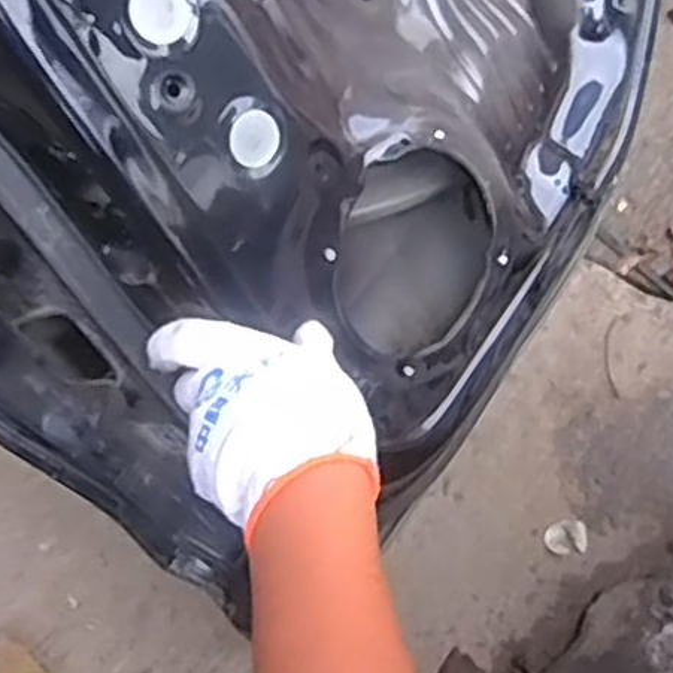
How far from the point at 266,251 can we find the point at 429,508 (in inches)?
13.10

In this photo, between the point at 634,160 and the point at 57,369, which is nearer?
the point at 57,369

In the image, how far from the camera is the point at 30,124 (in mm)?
474

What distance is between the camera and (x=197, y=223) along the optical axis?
1.627 ft

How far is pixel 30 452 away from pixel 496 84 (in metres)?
0.420

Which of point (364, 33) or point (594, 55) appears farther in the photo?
point (594, 55)

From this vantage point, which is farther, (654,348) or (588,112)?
(654,348)

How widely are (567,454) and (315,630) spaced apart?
467 millimetres

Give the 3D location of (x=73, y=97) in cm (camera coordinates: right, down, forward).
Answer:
(-12.5, -11.4, 45.4)

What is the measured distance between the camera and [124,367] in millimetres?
546

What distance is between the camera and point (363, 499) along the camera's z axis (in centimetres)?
42.8

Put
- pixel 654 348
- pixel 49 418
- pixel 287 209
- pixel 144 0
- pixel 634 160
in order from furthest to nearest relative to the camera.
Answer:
pixel 634 160 > pixel 654 348 > pixel 49 418 > pixel 287 209 > pixel 144 0

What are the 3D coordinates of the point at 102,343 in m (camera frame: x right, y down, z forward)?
(-0.133, 0.005, 0.534)

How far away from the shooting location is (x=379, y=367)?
1.972ft

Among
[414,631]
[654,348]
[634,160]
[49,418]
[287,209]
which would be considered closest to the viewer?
[287,209]

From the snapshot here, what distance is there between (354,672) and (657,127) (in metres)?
0.767

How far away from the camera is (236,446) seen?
43.5 centimetres

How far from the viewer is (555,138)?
2.373 feet

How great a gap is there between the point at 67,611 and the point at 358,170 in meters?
0.422

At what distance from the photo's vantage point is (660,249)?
0.878 m

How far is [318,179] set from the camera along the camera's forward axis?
0.544m

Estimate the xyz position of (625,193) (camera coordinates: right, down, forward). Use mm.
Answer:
(293, -145, 922)

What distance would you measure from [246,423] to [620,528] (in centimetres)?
43.7
